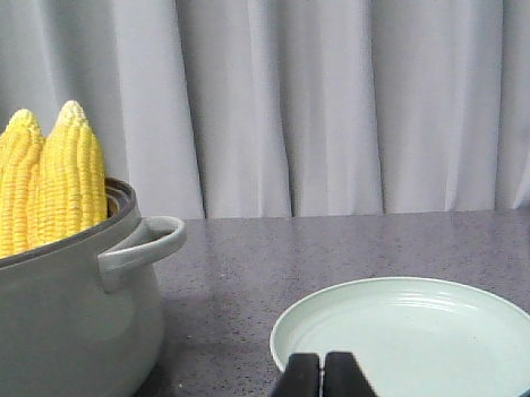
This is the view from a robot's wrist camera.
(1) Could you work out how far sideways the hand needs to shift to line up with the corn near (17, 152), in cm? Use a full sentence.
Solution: The lateral offset of the corn near (17, 152) from the gripper fingertips is 22.7 centimetres to the left.
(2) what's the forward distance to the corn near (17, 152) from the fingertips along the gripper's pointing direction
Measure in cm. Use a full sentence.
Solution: The gripper's remaining advance to be level with the corn near (17, 152) is 32.7 centimetres.
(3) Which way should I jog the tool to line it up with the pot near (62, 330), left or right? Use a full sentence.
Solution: Compared with the jaws, the pot near (62, 330) is off to the left.
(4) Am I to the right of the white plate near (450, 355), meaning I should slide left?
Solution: No.
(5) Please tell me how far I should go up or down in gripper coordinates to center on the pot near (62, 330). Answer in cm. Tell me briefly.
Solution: Move the gripper 8.0 centimetres down.
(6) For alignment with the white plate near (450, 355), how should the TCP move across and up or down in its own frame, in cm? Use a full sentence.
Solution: The gripper should go 9.8 centimetres to the right and 15.2 centimetres down.
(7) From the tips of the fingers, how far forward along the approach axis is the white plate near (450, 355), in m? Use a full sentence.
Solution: The approach depth from the fingertips to the white plate near (450, 355) is about 0.265 metres.
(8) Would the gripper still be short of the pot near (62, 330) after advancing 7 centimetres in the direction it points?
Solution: Yes.
